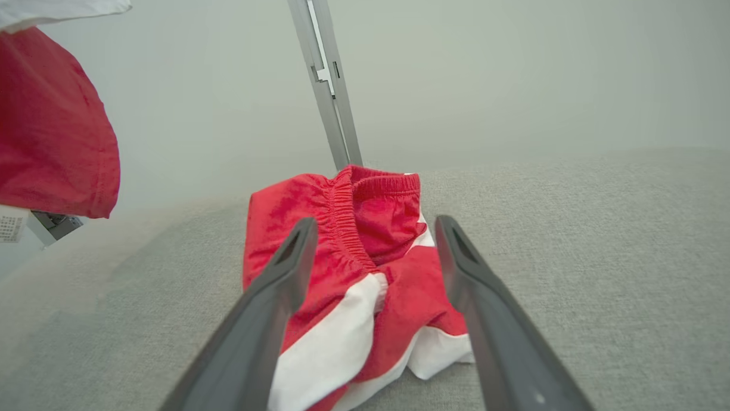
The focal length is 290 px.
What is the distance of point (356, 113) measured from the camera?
68.8cm

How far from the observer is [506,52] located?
577 mm

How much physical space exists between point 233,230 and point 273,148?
17.65 inches

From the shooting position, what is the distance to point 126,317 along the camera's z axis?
0.267m

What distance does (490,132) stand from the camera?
2.185 ft

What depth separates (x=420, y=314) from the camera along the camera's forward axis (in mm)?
160

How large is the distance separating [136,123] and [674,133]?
130.9 cm

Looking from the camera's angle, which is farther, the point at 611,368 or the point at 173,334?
the point at 173,334

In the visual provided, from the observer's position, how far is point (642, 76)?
564mm

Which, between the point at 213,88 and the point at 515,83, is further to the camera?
the point at 213,88

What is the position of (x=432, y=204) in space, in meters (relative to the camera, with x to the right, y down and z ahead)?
(0.075, -0.001, 0.323)

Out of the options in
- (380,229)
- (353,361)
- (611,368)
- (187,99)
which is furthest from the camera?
(187,99)

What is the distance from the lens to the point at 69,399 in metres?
0.207

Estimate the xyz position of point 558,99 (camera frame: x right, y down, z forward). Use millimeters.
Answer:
(409, -224, 610)

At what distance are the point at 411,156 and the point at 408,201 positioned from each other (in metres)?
0.499

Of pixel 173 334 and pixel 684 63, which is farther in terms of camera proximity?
pixel 684 63

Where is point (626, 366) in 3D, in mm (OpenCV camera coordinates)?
(144, 89, 156)

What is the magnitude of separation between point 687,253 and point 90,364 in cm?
47.4

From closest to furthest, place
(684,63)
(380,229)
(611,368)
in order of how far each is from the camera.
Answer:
1. (611,368)
2. (380,229)
3. (684,63)

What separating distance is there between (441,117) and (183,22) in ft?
2.003

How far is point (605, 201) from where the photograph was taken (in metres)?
0.274

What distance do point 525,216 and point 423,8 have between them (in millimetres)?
483

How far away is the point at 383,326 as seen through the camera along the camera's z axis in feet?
0.509
